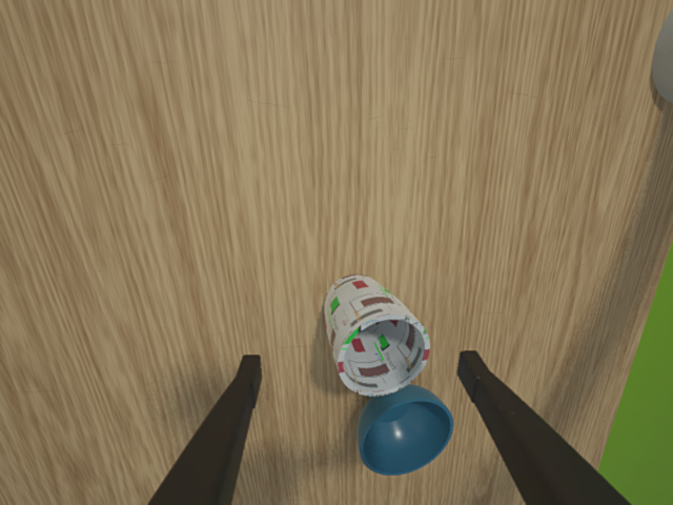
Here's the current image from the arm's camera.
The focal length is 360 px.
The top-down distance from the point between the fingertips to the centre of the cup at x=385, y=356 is 4cm.
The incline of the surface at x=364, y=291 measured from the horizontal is 86°.
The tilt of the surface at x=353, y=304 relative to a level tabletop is 87°.
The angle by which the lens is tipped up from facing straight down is 25°.
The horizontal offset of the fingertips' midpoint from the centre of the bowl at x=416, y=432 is 17cm.
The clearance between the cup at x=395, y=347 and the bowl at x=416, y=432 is 5cm.
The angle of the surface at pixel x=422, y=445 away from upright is 15°.
